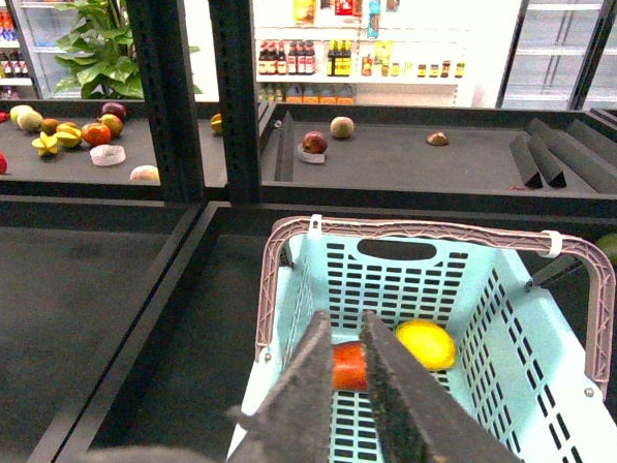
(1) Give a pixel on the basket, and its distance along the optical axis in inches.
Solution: (519, 397), 16.6 in
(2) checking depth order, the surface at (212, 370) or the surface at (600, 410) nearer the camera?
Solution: surface at (600, 410)
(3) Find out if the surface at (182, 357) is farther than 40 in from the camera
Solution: no
